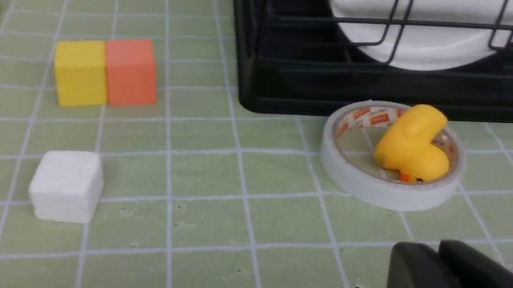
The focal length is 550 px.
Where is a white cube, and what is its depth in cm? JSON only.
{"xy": [66, 186], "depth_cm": 33.1}
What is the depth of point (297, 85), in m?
0.429
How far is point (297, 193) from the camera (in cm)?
37.5
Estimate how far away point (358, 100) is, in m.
0.437
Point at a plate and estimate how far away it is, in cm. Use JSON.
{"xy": [403, 7], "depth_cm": 44.9}
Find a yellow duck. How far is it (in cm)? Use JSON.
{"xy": [412, 144], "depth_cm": 37.0}
